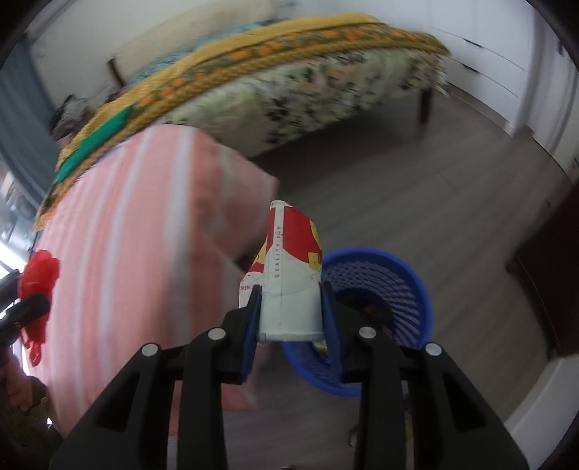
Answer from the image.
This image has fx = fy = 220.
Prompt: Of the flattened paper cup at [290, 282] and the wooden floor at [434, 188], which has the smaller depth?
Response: The nearer one is the flattened paper cup.

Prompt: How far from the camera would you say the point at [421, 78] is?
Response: About 63.7 cm.

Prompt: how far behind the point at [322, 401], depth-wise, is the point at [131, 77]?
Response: 72.9 cm more distance.

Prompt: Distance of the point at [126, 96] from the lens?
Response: That's 63.8 cm.

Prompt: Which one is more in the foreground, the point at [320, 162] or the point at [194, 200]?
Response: I'd say the point at [194, 200].

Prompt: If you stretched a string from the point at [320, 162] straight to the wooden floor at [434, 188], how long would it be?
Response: 49.1 cm

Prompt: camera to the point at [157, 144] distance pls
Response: Close to 35.3 cm.

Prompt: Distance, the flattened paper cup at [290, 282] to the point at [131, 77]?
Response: It comes to 230.8 cm.

